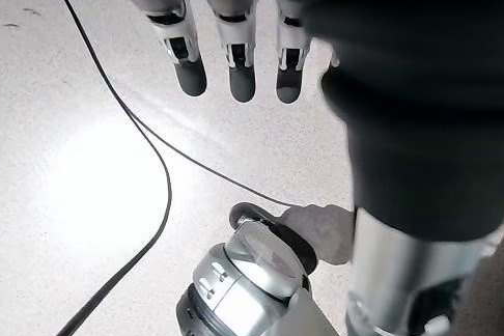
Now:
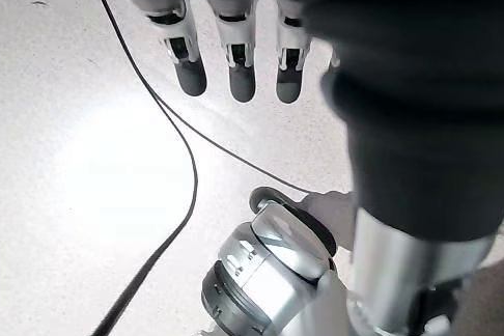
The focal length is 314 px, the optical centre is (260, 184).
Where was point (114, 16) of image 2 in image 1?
[89, 37]
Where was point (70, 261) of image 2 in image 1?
[45, 287]
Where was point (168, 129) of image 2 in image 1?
[144, 146]
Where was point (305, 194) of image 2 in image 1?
[286, 208]
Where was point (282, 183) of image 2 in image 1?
[263, 197]
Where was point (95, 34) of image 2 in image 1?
[70, 56]
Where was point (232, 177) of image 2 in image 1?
[211, 194]
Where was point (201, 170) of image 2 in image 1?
[177, 187]
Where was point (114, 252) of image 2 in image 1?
[91, 275]
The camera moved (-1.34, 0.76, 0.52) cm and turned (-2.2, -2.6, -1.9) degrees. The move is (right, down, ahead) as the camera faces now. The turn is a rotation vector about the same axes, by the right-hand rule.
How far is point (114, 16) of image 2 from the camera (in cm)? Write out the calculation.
Same point in image 1: (89, 37)
Lens distortion: small
Corrected for the turn = (89, 37) rotated by (2.2, 2.6, 1.9) degrees = (109, 20)
Parallax in x = 109 - 114 = -5 px, too small to triangulate
Depth by eye ~ 63.8 cm
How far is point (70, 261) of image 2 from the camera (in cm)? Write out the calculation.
Same point in image 1: (45, 287)
Lens distortion: small
Corrected for the turn = (45, 287) rotated by (2.2, 2.6, 1.9) degrees = (65, 264)
Parallax in x = 65 - 70 = -5 px, too small to triangulate
Depth by eye ~ 64.6 cm
